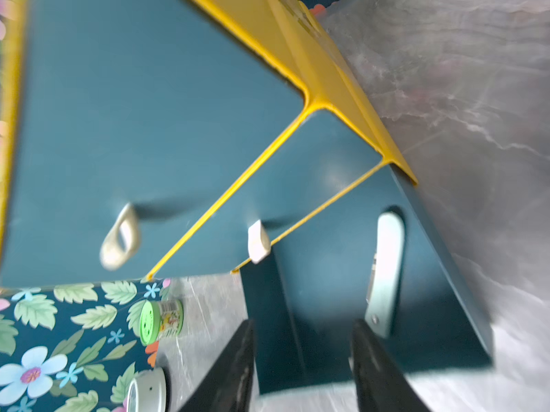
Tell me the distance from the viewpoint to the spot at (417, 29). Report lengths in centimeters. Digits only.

21.4

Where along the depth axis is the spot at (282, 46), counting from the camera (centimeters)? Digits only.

8.3

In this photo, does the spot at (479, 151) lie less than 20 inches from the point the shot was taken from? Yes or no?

Yes

